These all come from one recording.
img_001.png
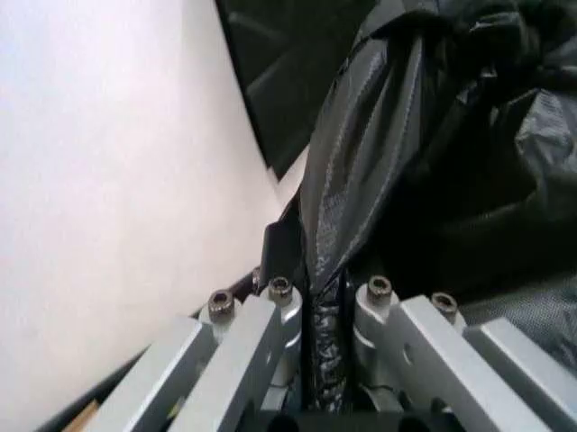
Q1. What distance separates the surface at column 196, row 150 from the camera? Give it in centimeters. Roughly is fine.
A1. 41 cm.

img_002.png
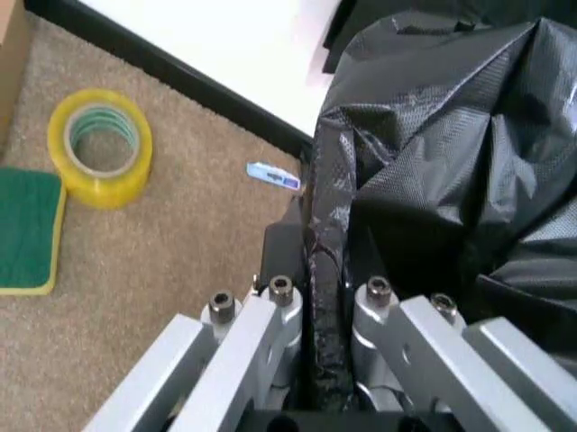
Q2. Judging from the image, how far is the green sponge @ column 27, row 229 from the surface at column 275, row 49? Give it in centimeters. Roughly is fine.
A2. 36 cm.

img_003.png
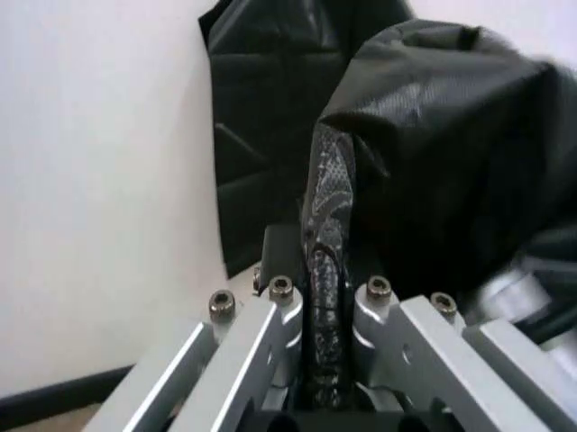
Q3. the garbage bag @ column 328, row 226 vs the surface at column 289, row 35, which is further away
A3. The surface at column 289, row 35.

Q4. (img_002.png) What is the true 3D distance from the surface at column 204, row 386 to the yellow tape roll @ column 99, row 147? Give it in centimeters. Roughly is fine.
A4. 45 cm.

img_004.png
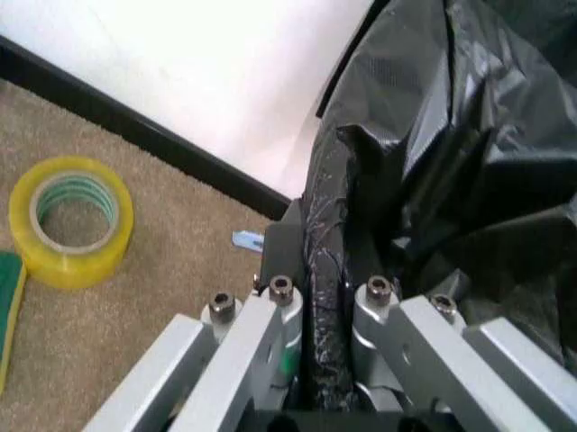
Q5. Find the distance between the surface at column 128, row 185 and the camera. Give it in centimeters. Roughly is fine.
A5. 43 cm.

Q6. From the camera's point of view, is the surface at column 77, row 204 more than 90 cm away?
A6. No.

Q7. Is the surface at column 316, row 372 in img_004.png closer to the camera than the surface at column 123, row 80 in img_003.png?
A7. Yes.

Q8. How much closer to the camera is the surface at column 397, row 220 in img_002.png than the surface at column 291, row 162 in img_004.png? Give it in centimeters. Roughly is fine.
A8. 35 cm.

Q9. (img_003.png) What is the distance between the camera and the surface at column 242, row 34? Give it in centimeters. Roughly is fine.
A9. 35 cm.

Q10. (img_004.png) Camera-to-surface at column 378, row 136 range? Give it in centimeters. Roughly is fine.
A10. 13 cm.

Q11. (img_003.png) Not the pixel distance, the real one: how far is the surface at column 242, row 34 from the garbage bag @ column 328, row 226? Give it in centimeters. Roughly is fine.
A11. 31 cm.

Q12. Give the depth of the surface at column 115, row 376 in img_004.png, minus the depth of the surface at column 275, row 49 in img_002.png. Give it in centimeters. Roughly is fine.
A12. -9 cm.

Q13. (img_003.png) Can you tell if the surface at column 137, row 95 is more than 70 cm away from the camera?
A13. No.

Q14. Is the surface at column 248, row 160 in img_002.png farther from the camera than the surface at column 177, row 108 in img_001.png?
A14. Yes.

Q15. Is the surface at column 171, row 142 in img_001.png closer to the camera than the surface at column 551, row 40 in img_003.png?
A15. Yes.

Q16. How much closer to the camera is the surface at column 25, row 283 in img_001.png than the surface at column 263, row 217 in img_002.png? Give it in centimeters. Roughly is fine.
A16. 14 cm.

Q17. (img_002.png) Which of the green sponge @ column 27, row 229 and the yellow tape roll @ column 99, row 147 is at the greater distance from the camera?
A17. The yellow tape roll.

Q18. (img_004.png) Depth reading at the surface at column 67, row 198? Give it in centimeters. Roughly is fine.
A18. 38 cm.

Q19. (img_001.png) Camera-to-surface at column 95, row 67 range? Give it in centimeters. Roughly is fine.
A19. 32 cm.

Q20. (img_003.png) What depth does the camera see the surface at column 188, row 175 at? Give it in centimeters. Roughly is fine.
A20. 42 cm.

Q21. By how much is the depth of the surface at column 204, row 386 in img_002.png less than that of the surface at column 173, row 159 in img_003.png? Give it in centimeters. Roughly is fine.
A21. 34 cm.

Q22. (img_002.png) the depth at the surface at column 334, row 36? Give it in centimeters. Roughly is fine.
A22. 38 cm.

